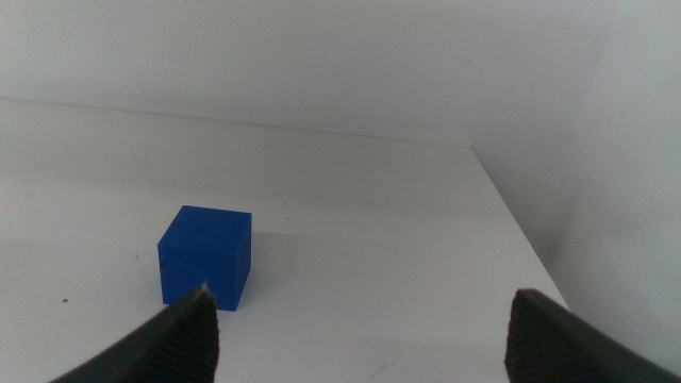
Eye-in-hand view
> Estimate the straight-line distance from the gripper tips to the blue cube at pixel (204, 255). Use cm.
Distance is 21.8 cm.
